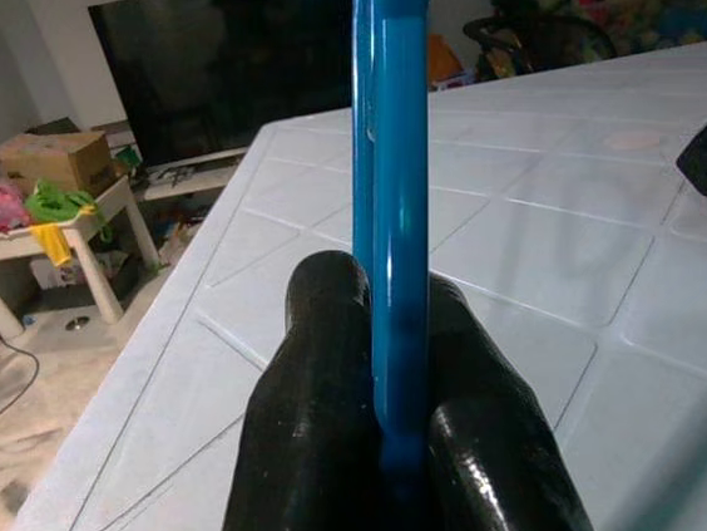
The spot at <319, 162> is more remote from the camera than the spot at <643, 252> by 265 mm.
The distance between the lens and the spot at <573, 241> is 305 mm.
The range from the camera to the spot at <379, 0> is 61 mm.
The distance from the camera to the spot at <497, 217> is 351 mm.
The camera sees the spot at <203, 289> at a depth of 328 mm.
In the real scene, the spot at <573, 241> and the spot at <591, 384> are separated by 125 mm, point to point.
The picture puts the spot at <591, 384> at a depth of 204 mm.
